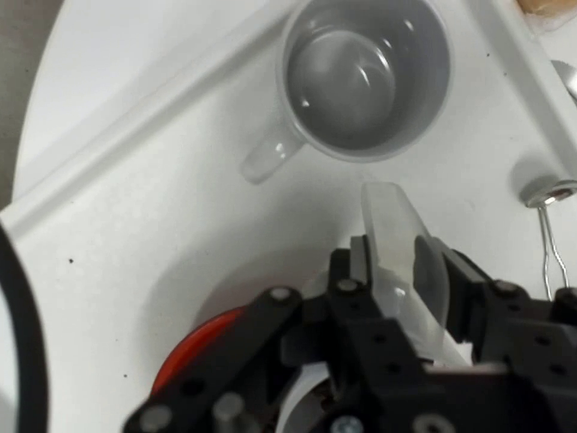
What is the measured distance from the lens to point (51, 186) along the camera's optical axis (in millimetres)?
278

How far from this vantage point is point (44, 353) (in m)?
0.323

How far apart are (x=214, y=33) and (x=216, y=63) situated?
0.110 ft

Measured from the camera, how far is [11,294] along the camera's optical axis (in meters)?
0.313

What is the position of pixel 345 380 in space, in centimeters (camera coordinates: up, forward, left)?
(-4.0, 10.7, -1.4)

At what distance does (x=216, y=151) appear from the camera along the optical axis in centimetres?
30.2

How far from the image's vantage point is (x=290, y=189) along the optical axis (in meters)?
0.308

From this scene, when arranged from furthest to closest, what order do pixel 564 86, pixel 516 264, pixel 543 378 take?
pixel 516 264
pixel 564 86
pixel 543 378

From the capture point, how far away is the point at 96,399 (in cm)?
33.1

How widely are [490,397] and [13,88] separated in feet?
4.058

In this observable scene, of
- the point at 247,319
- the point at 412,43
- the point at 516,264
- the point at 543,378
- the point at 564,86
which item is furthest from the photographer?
the point at 516,264

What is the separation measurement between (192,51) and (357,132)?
0.397 ft

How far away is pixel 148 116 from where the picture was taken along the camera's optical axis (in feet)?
0.899

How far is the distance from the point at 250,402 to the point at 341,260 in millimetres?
65

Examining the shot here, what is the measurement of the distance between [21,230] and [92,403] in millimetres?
136

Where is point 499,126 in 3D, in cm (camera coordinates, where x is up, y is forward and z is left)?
(6.3, 30.0, -14.6)

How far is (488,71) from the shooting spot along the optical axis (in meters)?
0.292

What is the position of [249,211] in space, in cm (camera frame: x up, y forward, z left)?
(0.4, 31.0, 2.7)

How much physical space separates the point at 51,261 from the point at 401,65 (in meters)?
0.266

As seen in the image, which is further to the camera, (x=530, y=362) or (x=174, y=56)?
(x=174, y=56)

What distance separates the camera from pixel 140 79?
29.4cm

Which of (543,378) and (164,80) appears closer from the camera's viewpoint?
(543,378)

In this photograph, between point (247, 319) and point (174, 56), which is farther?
point (174, 56)
